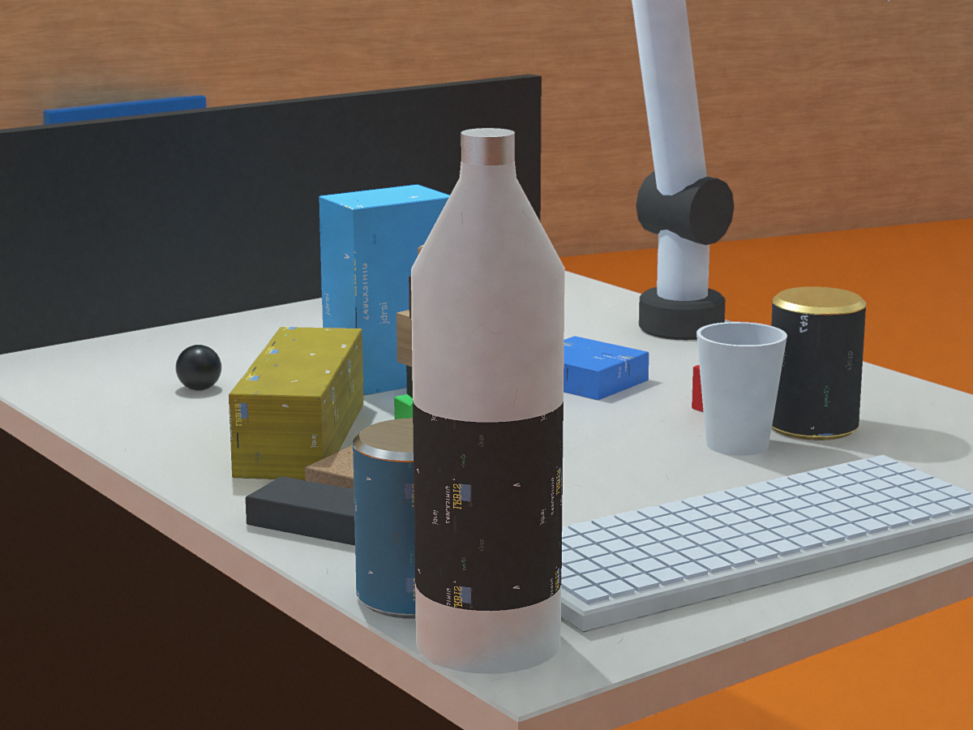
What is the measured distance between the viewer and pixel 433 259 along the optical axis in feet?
3.397

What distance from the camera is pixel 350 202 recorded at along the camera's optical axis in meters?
1.575

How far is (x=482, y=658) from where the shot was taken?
3.551 ft

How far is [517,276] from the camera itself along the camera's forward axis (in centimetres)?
102.3

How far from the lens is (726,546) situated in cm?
122.8

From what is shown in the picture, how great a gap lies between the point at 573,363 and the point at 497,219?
580 mm

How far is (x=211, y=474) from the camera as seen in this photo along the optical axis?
141.0 cm

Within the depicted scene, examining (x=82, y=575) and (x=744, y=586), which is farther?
(x=82, y=575)

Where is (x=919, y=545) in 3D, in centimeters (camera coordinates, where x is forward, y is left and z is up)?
(127.0, -29.6, -12.3)

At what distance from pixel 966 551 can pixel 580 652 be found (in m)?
0.314

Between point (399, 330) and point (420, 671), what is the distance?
1.400 feet

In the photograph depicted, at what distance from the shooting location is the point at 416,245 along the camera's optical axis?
5.216 feet

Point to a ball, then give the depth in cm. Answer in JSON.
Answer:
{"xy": [198, 367], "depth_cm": 159.2}

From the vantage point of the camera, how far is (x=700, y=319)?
1758 millimetres

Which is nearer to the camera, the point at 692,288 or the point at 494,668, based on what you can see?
the point at 494,668

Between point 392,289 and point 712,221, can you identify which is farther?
point 712,221

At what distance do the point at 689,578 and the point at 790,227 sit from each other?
3.842m

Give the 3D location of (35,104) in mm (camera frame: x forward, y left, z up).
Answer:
(4121, 1002, 579)
